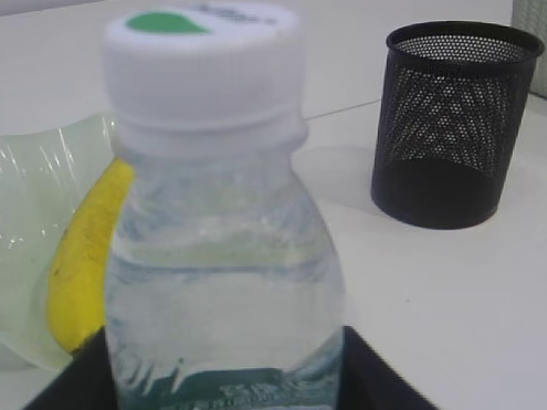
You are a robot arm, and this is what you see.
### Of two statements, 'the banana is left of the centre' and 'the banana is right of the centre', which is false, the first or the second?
The second.

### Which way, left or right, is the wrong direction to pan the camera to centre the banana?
Right.

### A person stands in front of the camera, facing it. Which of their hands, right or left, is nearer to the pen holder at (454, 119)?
Left.

